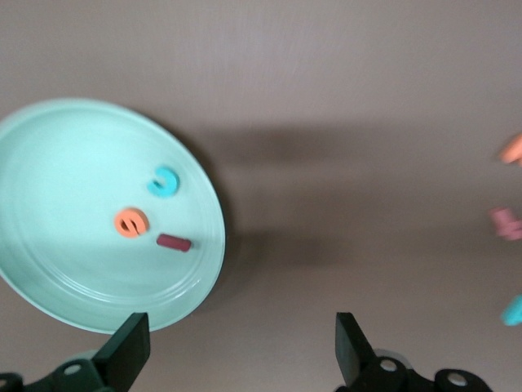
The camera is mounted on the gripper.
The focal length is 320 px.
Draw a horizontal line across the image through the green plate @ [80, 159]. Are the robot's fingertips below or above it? Below
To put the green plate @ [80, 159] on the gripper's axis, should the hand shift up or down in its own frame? Up
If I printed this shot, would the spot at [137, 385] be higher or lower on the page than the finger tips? Lower
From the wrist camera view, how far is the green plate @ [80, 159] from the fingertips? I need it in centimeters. Approximately 18.3 cm
